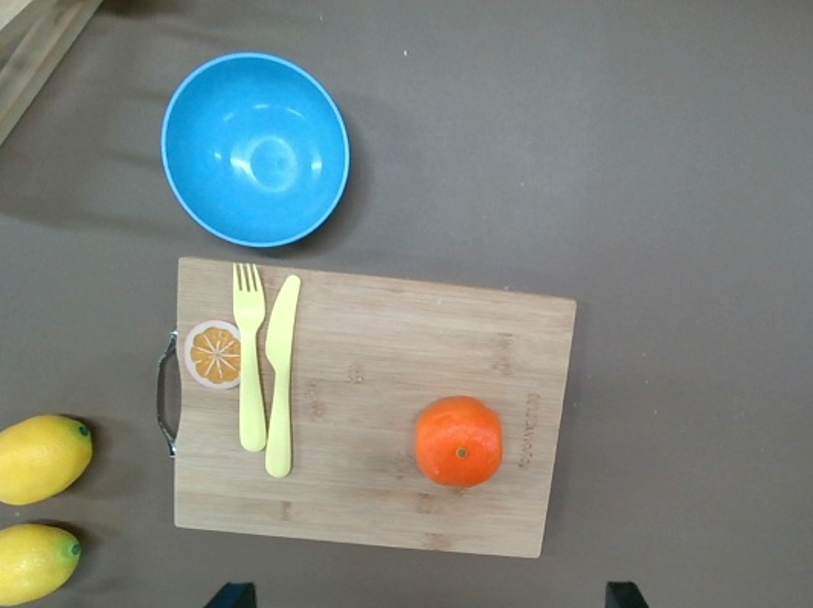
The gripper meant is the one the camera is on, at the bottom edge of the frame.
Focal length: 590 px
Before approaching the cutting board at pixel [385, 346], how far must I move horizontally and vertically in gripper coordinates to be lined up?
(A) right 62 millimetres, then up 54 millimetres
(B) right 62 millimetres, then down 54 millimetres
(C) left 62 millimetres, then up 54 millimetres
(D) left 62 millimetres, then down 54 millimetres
(C)
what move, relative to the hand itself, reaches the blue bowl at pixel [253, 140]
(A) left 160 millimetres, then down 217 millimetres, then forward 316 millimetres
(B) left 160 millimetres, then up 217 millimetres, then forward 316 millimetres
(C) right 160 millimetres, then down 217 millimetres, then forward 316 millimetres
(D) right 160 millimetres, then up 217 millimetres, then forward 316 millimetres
(B)
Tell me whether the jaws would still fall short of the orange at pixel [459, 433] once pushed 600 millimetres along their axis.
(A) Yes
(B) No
(B)
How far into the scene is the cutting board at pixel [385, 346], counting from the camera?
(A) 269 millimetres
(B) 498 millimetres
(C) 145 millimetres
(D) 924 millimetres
(B)
